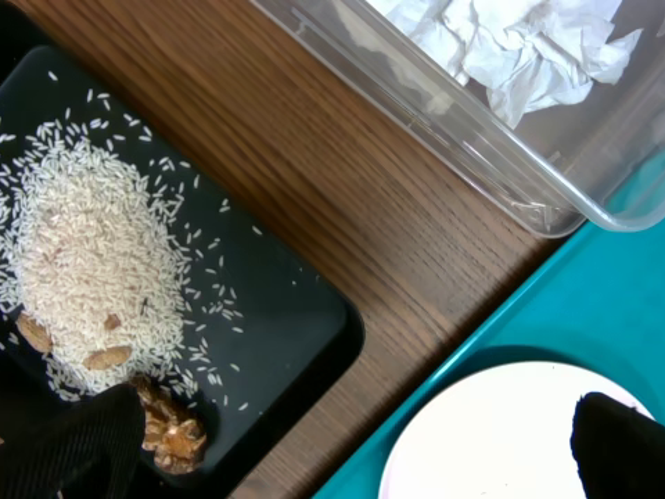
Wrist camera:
(1) What's the camera depth reading for the white dish @ <484, 444>? Measure in inches. No need to be exact.
Solution: 12in
(2) With 3.8in more along my pointing direction, would I still be short of the white tissue @ <529, 46>? Reply YES or NO.
Solution: YES
(3) Should the hand be moved left or right to match up with the white dish @ <484, 444>?
Solution: right
